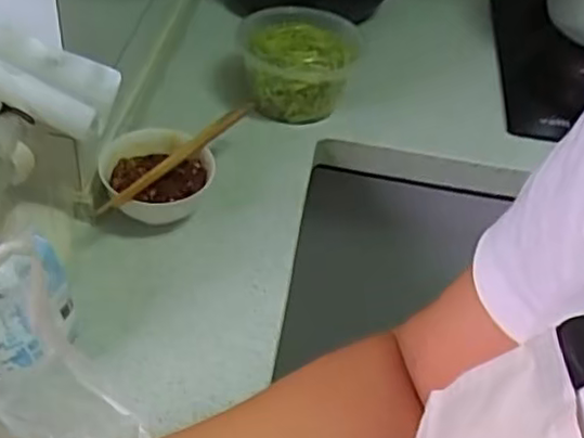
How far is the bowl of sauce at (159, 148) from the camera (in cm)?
78.5
